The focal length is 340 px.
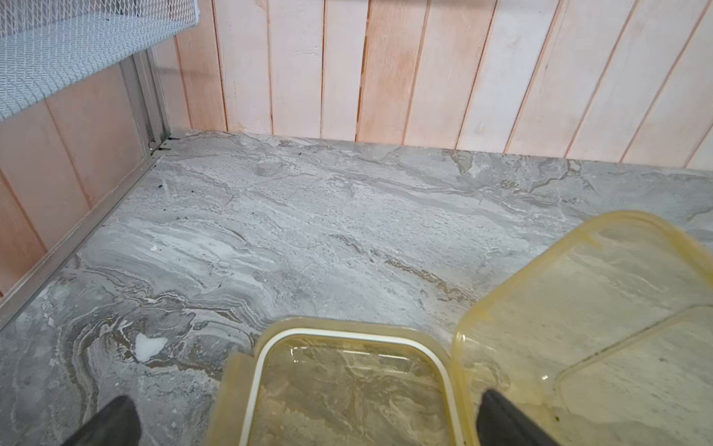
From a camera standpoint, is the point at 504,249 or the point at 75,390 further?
the point at 504,249

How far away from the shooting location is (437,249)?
0.304 meters

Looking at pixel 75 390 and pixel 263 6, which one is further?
pixel 263 6

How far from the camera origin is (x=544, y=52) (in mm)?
421

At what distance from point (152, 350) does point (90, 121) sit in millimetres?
255

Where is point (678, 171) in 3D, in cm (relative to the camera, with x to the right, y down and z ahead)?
(36.5, -5.7, 44.9)

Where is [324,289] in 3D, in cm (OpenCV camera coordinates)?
(-2.6, 4.7, 25.8)

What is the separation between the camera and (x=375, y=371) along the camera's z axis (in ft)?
0.708

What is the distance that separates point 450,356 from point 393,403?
1.99 inches

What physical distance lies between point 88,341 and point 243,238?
13.0 centimetres

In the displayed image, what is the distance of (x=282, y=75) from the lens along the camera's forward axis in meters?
0.419

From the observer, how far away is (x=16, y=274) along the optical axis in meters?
0.249

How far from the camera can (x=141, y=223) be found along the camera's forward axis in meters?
0.289

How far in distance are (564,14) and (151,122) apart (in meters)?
0.494

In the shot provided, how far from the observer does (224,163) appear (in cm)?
37.4

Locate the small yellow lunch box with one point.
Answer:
(620, 366)

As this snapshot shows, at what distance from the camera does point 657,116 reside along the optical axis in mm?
466

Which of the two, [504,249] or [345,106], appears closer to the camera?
[504,249]
